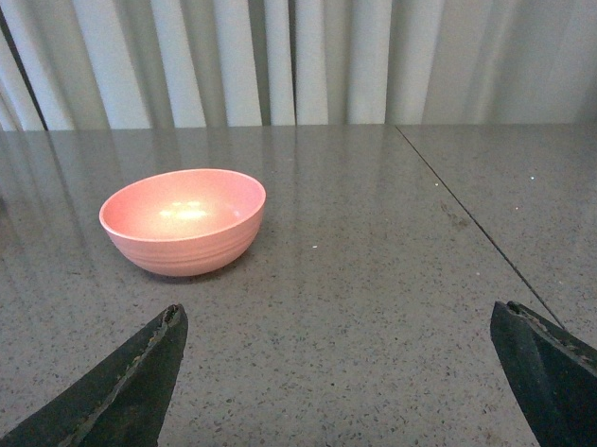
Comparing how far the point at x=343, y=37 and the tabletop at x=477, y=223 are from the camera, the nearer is the tabletop at x=477, y=223.
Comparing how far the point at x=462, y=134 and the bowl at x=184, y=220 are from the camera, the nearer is the bowl at x=184, y=220.
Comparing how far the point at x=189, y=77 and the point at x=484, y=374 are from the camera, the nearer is the point at x=484, y=374.
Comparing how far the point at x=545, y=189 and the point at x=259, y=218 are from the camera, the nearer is the point at x=259, y=218.
